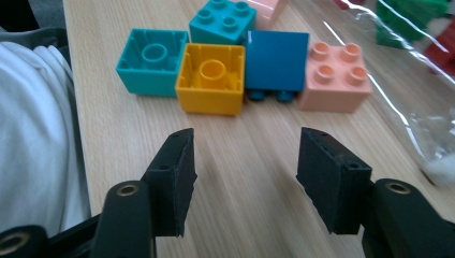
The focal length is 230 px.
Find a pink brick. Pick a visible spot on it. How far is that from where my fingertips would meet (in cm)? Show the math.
Where the fingertips would meet: pixel (245, 142), depth ≈ 11.2 cm
Pink brick: pixel (337, 90), depth ≈ 11.4 cm
Ahead = object depth - fingertip depth = 11.4 - 11.2 = 0.2 cm
Right of the fingertips ≈ 4.5 cm
Down from the fingertips ≈ -2.5 cm
Total distance = √(ahead² + right² + down²) = √(0.2² + 4.5² + (-2.5)²) = 5.2 cm
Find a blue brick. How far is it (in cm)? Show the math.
Position in the image: (150, 58)
Edge pixels: (143, 94), (157, 30)
Apparent span = √((157 - 143)² + (94 - 30)²) = 66 px
Actual span ≈ 3.7 cm
Depth = focal length · actual span / apparent span = 230 · 3.7 / 66 = 12.9 cm
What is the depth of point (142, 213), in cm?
5.4
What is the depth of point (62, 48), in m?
0.258
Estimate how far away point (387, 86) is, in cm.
13.9
